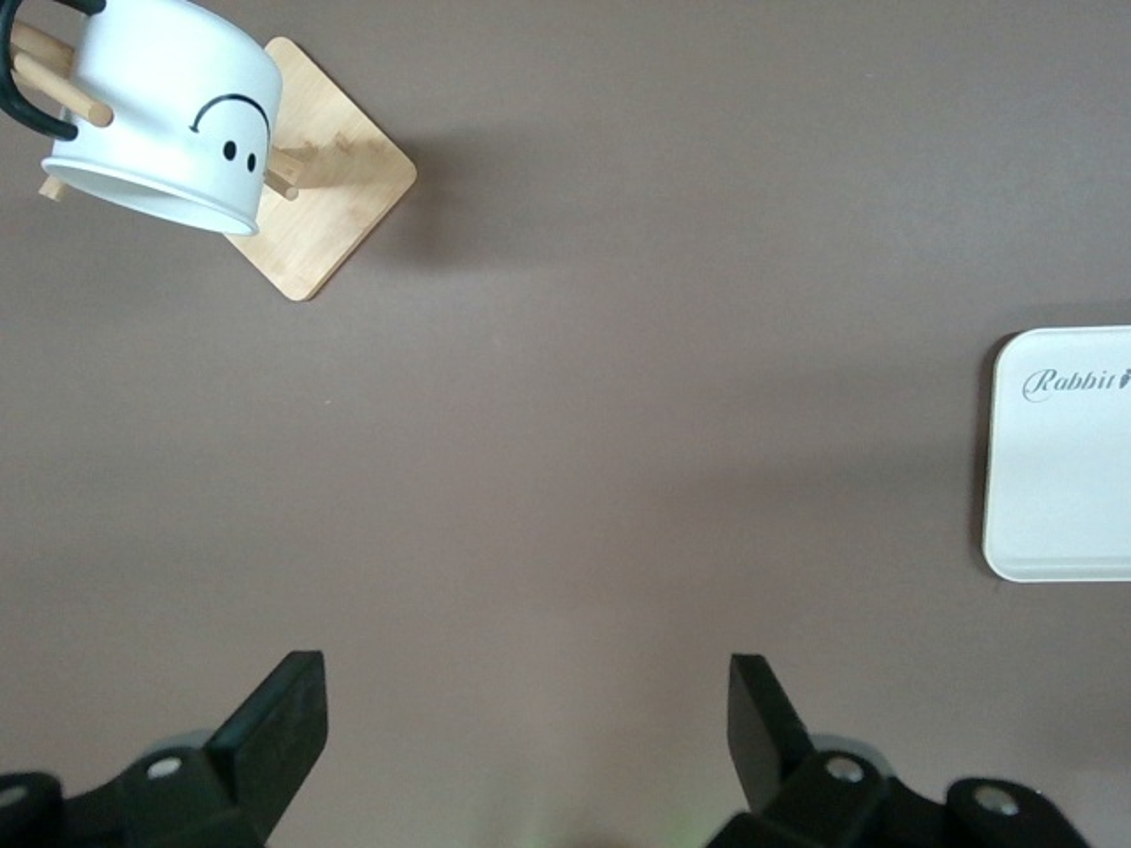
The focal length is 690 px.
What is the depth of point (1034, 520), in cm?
59.5
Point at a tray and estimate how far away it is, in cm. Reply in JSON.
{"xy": [1059, 453], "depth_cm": 58.6}
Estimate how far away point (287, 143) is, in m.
0.577
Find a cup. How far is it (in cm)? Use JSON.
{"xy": [163, 112], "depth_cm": 31.0}
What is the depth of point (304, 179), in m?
0.581
